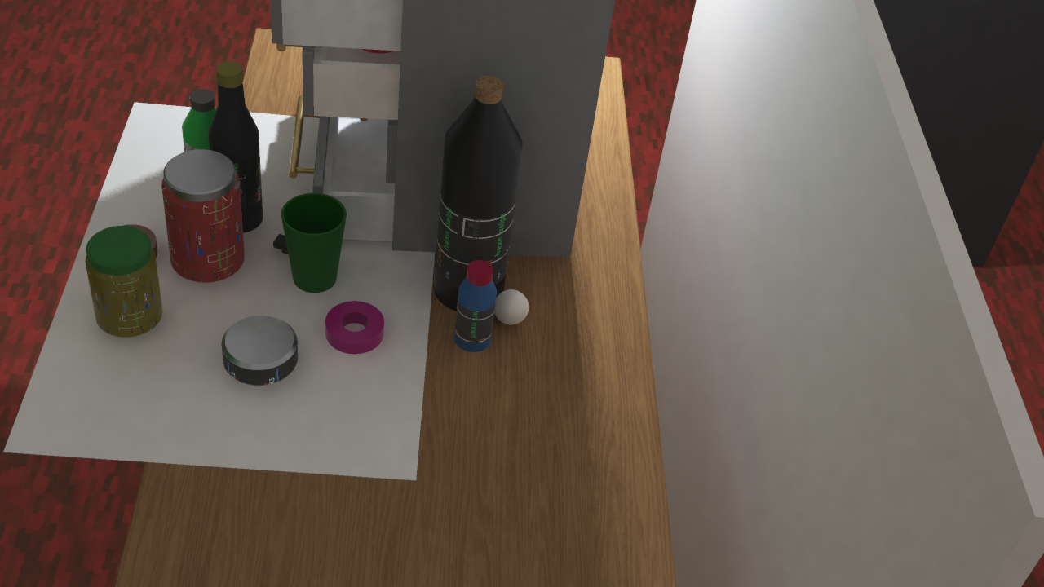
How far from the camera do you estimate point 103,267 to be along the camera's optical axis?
1427 millimetres

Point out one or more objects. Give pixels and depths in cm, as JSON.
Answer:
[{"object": "can", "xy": [259, 350], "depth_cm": 146.6}, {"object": "ball", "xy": [511, 306], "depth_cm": 155.5}]

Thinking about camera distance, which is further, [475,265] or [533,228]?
[533,228]

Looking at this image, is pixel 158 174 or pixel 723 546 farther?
pixel 158 174

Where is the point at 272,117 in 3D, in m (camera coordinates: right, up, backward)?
(-0.352, 0.248, -1.828)

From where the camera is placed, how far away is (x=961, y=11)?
2366 mm

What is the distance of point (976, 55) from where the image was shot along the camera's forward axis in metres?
2.432

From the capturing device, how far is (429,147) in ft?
5.068

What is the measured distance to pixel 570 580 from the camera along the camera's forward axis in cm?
133.2

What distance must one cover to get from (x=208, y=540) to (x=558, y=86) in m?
0.632

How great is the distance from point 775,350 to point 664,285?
678 mm

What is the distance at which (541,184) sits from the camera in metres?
1.593

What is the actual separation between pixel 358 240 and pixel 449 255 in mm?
179

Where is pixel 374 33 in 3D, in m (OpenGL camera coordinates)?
(-0.164, 0.289, -1.442)

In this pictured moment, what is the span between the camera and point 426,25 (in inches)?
56.12

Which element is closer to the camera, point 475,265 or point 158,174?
point 475,265

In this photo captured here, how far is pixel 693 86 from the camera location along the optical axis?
1943 mm

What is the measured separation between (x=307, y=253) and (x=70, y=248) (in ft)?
4.022
